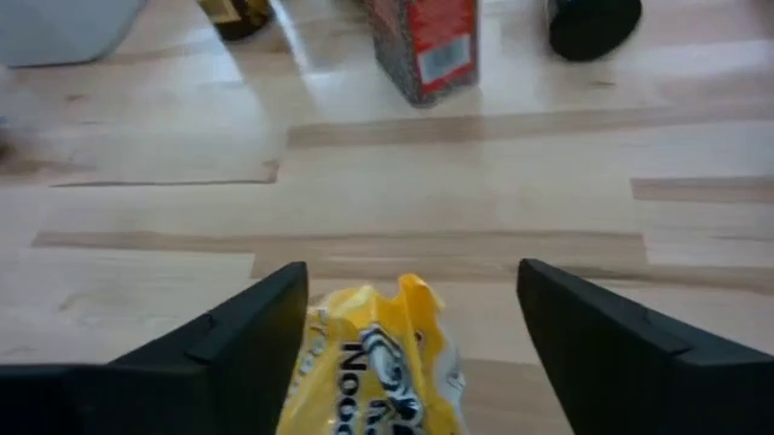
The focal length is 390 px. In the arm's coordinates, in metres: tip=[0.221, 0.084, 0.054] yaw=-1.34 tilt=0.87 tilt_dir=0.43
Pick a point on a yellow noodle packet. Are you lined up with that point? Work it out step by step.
Yellow noodle packet: at (381, 355)
Where the gripper would land if lowered vertically: (425, 284)
Offset right in the picture ≈ -0.013 m
Offset up in the picture ≈ -0.020 m
Picture right, in the arm's axes = (cos(yaw), sin(yaw)) = (cos(-1.34), sin(-1.34)) = (0.229, -0.973)
Picture up, in the arm's axes = (-sin(yaw), cos(yaw)) = (0.973, 0.229)
Move = offset right × picture right + offset up × picture up = -0.013 × (0.229, -0.973) + (-0.020) × (0.973, 0.229) = (-0.022, 0.008) m
Target = tip + move = (0.221, 0.084) + (-0.022, 0.008) = (0.199, 0.092) m
Distance to move = √((-0.022)² + 0.008²) = 0.023 m
Lined up (within 0.02 m)? 0.023 ≥ 0.02, so no
